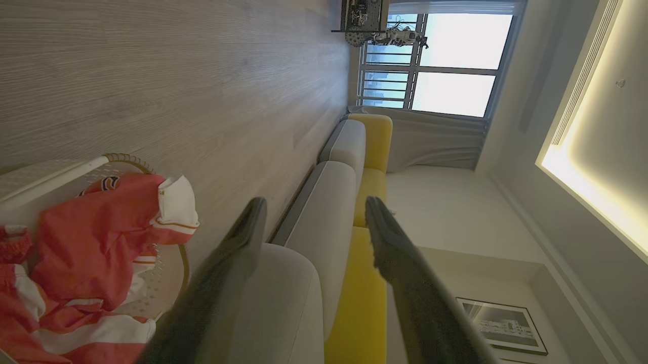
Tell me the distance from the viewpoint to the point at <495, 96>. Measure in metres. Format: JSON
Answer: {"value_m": 3.38}
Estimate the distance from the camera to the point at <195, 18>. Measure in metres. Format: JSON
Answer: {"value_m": 0.59}
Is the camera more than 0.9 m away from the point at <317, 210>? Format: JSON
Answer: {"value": true}
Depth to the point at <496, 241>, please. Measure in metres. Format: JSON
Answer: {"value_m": 2.48}
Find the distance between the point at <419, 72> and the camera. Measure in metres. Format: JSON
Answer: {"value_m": 3.53}
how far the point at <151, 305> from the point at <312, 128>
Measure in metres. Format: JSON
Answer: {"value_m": 1.54}
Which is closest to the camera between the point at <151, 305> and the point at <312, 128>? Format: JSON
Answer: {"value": "point at <151, 305>"}
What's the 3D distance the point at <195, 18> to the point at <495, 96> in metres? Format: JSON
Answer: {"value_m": 3.97}
